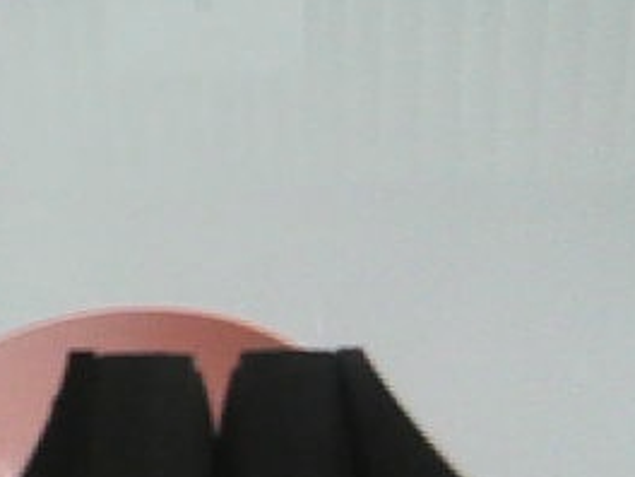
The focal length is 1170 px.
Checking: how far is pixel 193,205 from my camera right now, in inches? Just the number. 21.3
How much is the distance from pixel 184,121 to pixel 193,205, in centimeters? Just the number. 9.9
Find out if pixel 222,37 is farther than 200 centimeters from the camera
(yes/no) no
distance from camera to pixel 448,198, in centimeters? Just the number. 53.9
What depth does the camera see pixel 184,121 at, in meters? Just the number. 0.626
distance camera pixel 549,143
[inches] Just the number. 23.3
